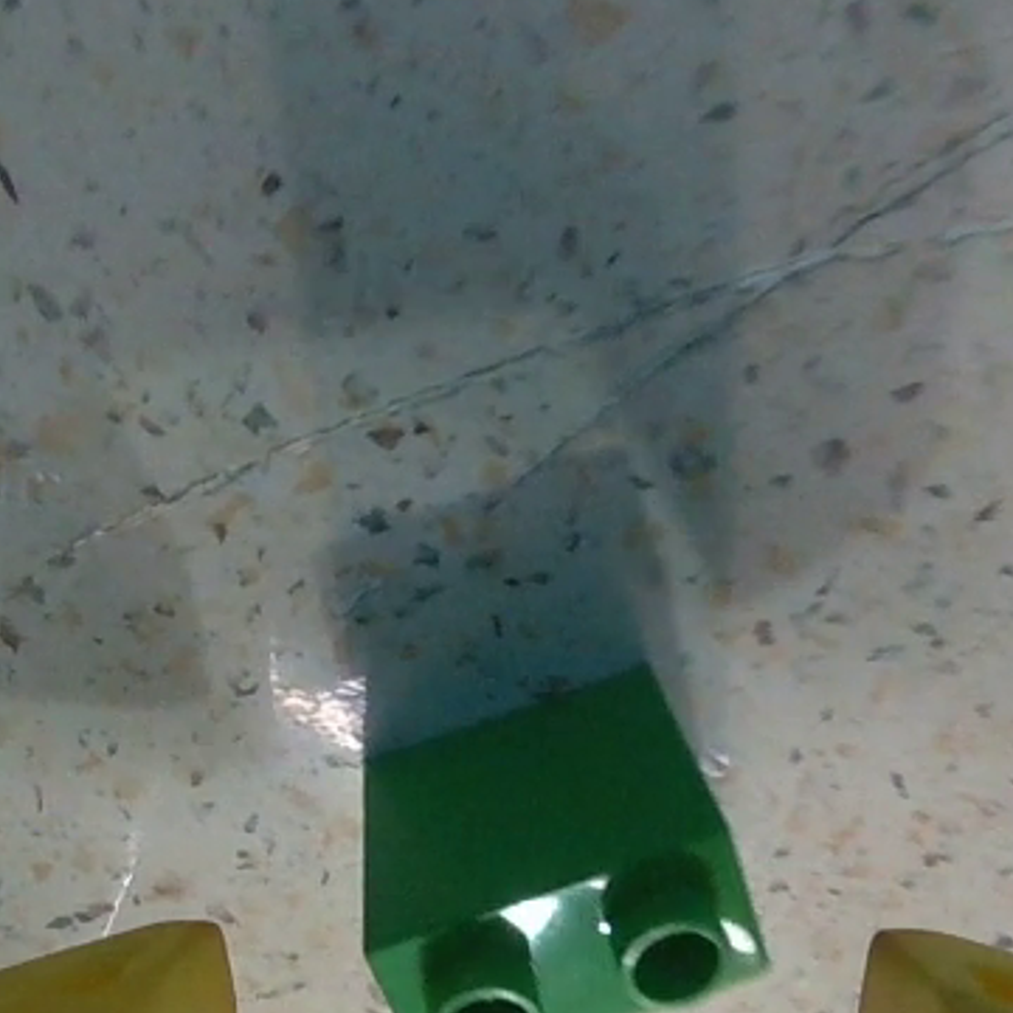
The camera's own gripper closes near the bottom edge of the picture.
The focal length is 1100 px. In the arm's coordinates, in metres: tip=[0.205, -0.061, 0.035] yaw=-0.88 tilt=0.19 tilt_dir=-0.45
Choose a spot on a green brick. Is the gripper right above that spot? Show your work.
Green brick: pixel (558, 896)
Spot straight below the gripper: (543, 986)
Gap right in the picture ≈ 0.001 m
Gap up in the picture ≈ 0.009 m
Picture right, in the arm's axes = (cos(yaw), sin(yaw)) = (cos(-0.88), sin(-0.88)) = (0.637, -0.771)
Picture up, in the arm's axes = (-sin(yaw), cos(yaw)) = (0.771, 0.637)
Move = gap right × picture right + gap up × picture up = 0.001 × (0.637, -0.771) + 0.009 × (0.771, 0.637) = (0.008, 0.005) m
New position = tip + move = (0.205, -0.061) + (0.008, 0.005) = (0.213, -0.056) m
Distance to move = √(0.008² + 0.005²) = 0.009 m
Lined up (within 0.02 m)? 0.009 < 0.02, so yes
